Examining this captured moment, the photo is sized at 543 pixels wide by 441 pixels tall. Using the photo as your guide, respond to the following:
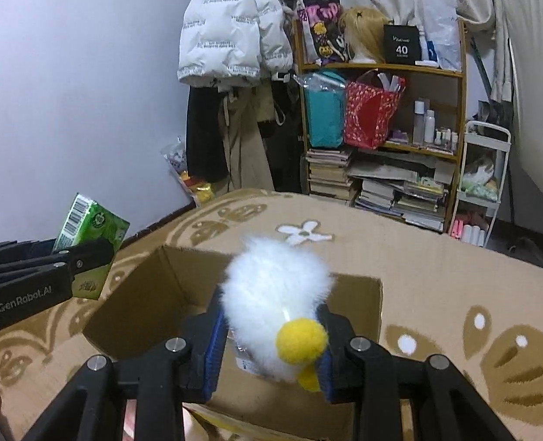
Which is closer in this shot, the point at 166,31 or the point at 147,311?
the point at 147,311

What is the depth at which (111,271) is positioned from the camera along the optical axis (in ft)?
1.467

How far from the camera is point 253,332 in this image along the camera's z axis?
97mm

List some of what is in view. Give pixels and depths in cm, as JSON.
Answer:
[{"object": "white fluffy plush toy", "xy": [275, 302], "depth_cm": 10.0}, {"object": "tissue pack", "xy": [93, 228], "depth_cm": 15.8}, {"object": "box", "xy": [164, 306], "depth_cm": 30.9}]

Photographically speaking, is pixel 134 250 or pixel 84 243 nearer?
pixel 84 243

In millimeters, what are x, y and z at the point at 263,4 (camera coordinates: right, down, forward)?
(-28, -843, 797)

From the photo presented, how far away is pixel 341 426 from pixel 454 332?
0.188 meters

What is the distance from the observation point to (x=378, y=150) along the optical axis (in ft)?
3.396

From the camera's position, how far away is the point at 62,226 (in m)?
0.152

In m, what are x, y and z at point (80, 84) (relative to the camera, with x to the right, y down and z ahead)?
(-0.820, -0.596, 0.827)

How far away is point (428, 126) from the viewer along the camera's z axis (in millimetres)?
921

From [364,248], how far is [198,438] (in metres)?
0.375

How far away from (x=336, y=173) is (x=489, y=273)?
867 millimetres

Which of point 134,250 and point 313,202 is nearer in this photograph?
point 134,250

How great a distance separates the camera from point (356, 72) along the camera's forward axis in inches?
36.75

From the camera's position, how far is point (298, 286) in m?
0.105

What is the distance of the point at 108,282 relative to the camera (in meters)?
0.421

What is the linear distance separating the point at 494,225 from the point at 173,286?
142.1 centimetres
